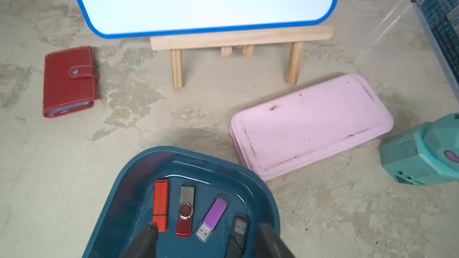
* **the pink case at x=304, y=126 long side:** 20.5 cm
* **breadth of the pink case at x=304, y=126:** 9.0 cm
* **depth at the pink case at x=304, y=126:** 25.3 cm
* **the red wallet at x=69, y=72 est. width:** 8.2 cm
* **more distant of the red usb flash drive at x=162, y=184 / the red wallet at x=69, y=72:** The red wallet
